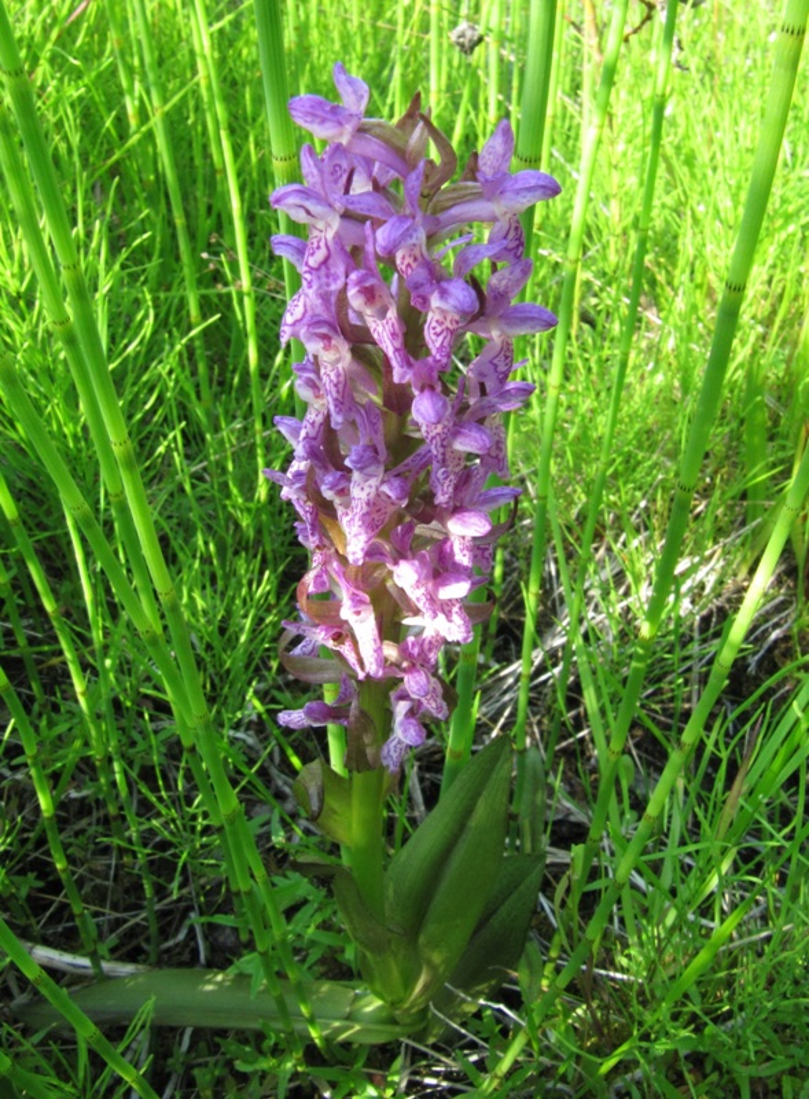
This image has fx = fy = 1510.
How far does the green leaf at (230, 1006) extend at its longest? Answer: 0.09 m
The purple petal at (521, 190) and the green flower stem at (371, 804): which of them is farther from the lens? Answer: the green flower stem
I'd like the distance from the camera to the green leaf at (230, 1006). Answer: 0.34 m
